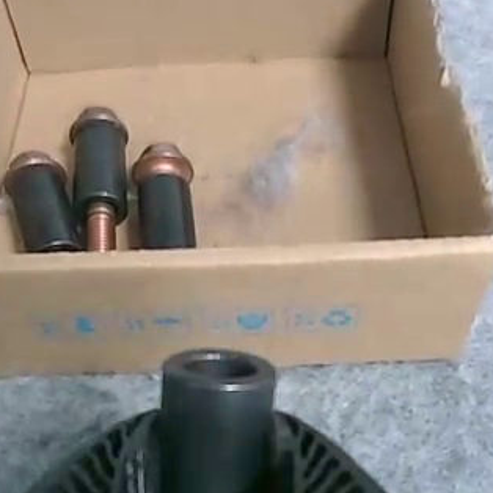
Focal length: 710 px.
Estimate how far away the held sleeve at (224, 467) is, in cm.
12.1
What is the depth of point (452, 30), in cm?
30.6
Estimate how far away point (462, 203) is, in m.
0.199
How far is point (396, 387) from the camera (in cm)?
20.2
